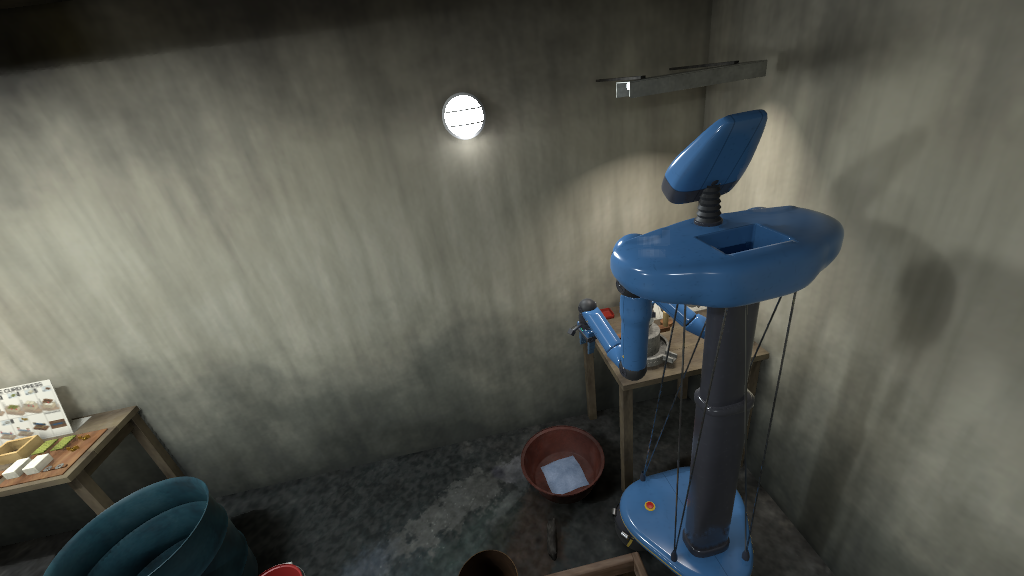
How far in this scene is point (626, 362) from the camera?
4.737 feet

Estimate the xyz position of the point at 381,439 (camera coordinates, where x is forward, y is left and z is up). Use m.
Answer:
(2.618, 0.847, -0.984)

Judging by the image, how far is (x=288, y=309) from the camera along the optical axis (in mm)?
2137

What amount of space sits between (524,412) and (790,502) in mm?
1492

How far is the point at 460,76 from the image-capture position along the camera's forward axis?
1.796m

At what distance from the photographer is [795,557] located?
1.856 metres

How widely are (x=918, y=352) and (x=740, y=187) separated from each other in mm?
944

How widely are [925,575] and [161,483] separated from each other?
10.410 feet

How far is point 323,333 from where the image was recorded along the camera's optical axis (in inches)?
87.76

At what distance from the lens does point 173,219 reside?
6.109ft

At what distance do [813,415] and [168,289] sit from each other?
304.1 cm

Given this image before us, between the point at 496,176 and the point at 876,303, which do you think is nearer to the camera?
the point at 876,303

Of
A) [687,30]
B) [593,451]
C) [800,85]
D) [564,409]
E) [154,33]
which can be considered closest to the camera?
[800,85]

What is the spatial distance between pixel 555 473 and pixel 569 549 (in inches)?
17.28

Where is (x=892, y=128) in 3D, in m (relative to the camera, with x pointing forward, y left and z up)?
(1.191, -1.123, 0.471)

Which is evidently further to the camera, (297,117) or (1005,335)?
(297,117)

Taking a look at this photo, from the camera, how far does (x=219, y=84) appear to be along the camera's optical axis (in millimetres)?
1670

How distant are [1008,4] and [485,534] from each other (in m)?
2.634

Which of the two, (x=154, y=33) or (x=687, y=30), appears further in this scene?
(x=687, y=30)

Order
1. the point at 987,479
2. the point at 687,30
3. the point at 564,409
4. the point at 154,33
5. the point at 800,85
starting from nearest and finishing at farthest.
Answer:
the point at 987,479
the point at 800,85
the point at 154,33
the point at 687,30
the point at 564,409

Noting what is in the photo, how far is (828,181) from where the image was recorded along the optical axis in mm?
1430

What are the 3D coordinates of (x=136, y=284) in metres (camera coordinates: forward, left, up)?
(1.960, 1.825, 0.017)

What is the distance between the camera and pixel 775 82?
1572 mm
